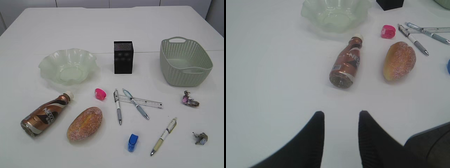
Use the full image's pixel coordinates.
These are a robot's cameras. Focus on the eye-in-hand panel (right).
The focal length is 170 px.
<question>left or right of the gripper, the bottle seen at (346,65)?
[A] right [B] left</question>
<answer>[A]</answer>
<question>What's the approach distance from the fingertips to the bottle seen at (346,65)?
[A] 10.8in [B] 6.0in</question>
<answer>[A]</answer>
